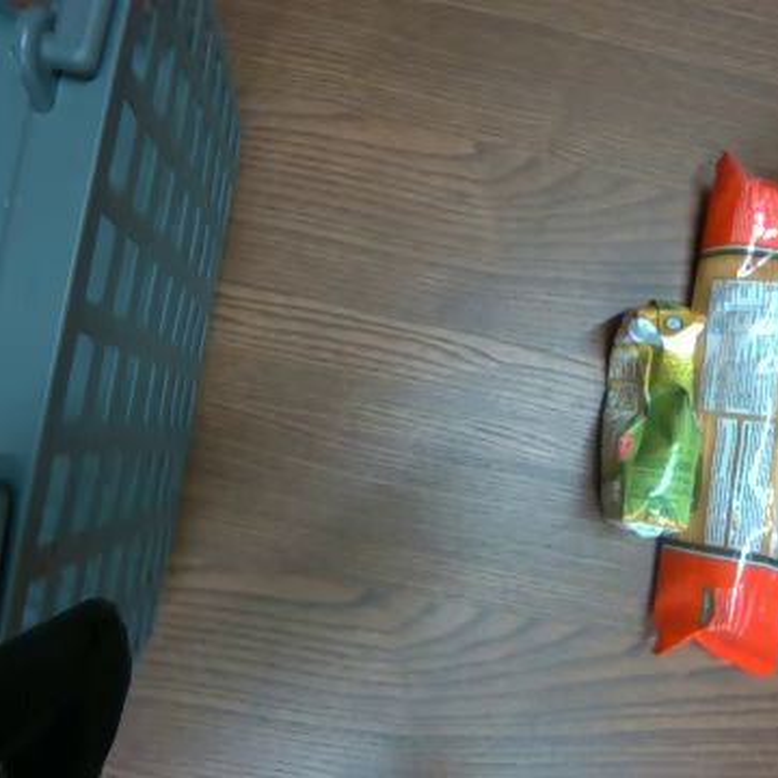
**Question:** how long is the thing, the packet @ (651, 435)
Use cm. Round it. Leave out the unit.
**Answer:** 13

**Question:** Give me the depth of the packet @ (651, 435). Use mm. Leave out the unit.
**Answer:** 389

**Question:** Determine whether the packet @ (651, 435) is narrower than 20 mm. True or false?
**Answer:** False.

